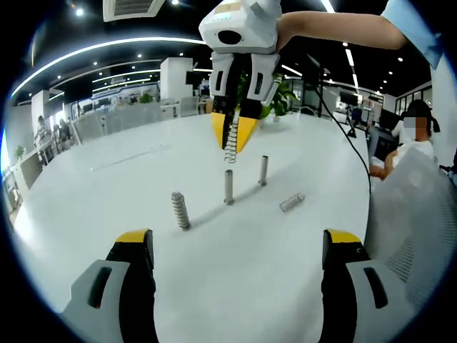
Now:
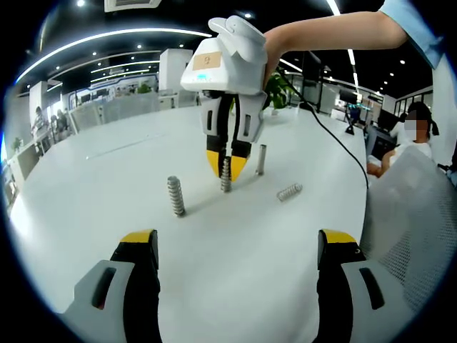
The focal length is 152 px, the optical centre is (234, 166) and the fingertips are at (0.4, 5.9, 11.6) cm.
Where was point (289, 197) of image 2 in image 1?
[291, 207]
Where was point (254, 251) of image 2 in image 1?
[258, 261]
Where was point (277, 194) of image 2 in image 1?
[280, 204]
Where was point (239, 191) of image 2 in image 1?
[242, 203]
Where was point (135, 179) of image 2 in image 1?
[139, 193]
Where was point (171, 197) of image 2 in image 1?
[176, 212]
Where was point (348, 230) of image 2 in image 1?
[352, 230]
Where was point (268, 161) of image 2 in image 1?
[270, 171]
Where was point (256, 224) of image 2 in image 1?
[260, 235]
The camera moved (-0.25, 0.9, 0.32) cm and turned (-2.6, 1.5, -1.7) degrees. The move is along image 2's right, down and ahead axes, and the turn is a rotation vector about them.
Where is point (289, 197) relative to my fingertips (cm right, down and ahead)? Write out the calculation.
In image 1: (291, 207)
Lens distortion: small
Corrected for the turn = (291, 207) rotated by (2.6, -1.5, 1.7) degrees = (285, 201)
Parallax in x = 285 − 289 = -4 px, too small to triangulate
Depth by eye ≈ 23.2 cm
Right of the camera ≈ 8.9 cm
Down from the camera ≈ 5.0 cm
Offset = (right, down, depth) − fingertips = (8.9, 5.0, 23.2) − (0.4, 5.9, 11.6) = (8.5, -0.9, 11.6) cm
Between the fingers? no
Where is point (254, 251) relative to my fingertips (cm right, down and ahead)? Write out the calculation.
In image 1: (258, 261)
Lens distortion: too large to triangulate
Depth by eye ≈ 14.8 cm
Right of the camera ≈ 2.2 cm
Down from the camera ≈ 9.5 cm
Offset = (right, down, depth) − fingertips = (2.2, 9.5, 14.8) − (0.4, 5.9, 11.6) = (1.8, 3.6, 3.2) cm
Between the fingers? no
